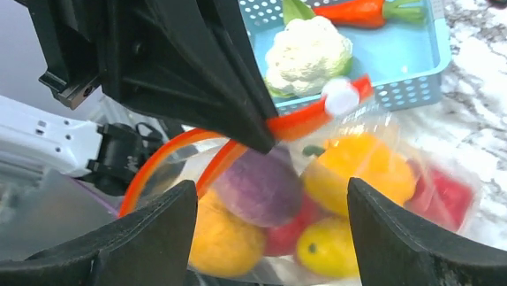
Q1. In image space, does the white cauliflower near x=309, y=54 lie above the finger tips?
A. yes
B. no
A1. A.

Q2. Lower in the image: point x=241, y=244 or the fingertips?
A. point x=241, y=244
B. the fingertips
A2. A.

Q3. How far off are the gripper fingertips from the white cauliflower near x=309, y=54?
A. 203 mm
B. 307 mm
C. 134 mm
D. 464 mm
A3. B.

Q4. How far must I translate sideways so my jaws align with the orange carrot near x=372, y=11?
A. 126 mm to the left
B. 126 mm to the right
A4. B.

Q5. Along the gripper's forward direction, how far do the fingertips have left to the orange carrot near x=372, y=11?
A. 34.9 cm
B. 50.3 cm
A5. A.

